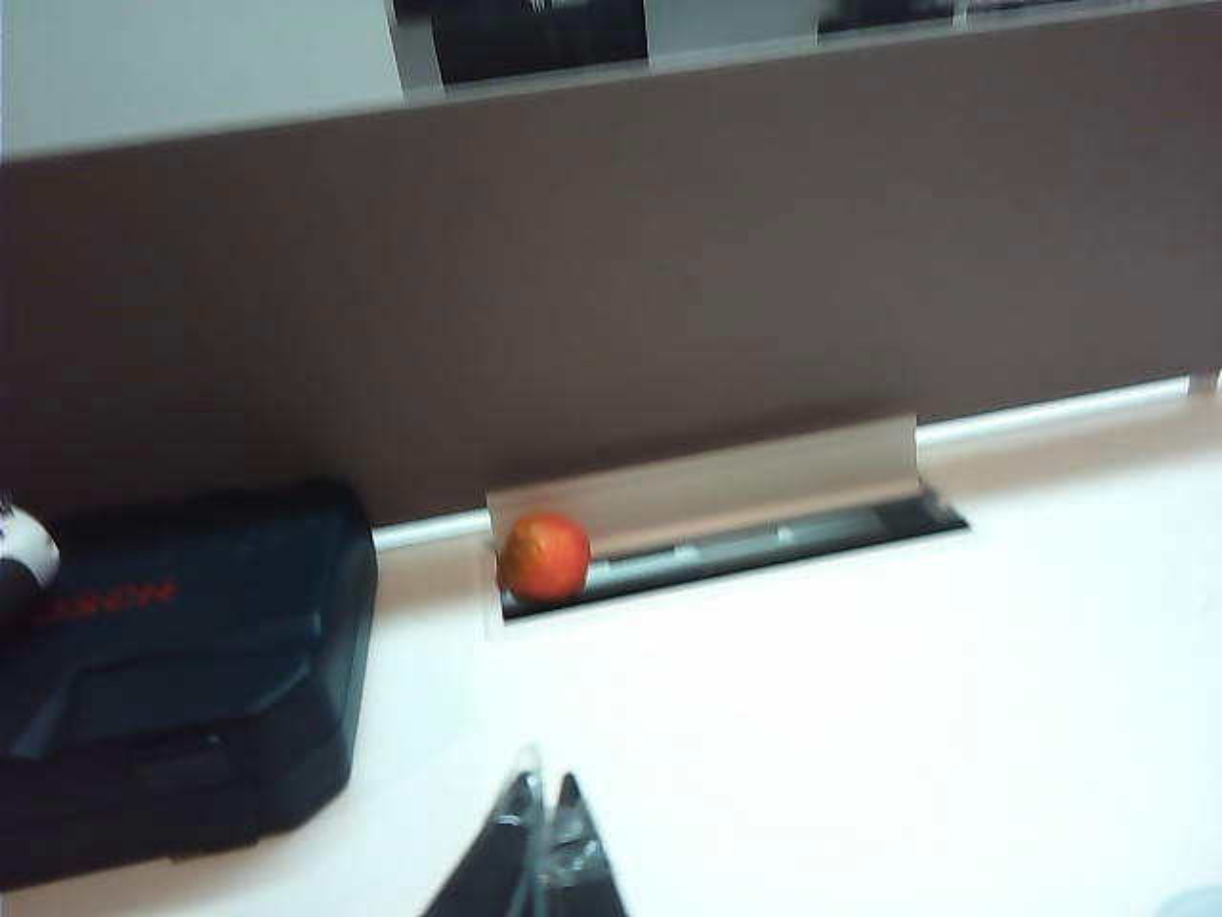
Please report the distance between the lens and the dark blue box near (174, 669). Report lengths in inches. 19.2 in.
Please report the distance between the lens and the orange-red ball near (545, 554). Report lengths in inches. 25.4 in.
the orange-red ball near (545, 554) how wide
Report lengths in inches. Approximately 2.8 in.
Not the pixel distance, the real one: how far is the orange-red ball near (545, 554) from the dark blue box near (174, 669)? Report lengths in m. They're about 0.252 m apart.
